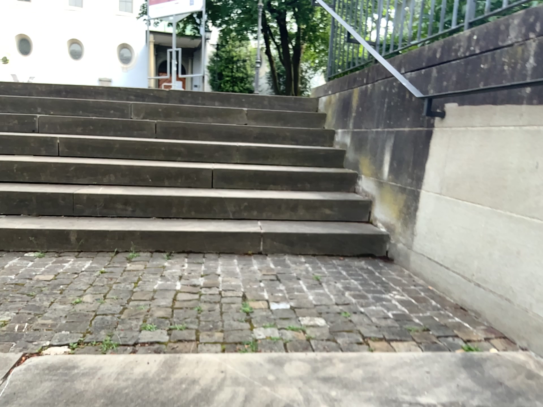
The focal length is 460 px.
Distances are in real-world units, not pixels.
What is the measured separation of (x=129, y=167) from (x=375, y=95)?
1.77 meters

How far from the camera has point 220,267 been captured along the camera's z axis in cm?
242

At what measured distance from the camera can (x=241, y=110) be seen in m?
4.36

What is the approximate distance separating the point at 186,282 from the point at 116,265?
45 cm

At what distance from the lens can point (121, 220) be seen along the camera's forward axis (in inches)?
103

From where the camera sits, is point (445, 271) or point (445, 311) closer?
point (445, 311)

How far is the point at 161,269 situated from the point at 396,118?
63.7 inches

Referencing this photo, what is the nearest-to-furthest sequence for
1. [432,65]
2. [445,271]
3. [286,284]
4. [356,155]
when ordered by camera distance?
[445,271], [286,284], [432,65], [356,155]

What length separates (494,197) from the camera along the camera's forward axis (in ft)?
5.86

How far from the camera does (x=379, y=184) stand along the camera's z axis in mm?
2906

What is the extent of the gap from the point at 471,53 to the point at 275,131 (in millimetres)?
2122

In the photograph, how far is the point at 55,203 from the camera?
2756 mm

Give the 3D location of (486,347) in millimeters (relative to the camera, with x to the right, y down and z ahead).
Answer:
(768, 506, 1603)

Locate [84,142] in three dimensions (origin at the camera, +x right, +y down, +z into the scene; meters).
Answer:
(-1.40, -0.48, 3.52)

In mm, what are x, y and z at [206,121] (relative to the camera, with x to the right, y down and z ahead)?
(-552, -746, 4109)

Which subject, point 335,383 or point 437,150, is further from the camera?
point 437,150

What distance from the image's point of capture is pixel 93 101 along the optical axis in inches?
167

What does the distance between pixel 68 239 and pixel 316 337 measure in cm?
154

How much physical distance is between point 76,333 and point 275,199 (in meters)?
1.63

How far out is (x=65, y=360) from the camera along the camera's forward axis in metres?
1.37

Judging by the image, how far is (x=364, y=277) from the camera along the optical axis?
239 cm

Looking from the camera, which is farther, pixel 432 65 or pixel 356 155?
pixel 356 155

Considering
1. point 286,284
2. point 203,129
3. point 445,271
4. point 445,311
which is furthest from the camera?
point 203,129
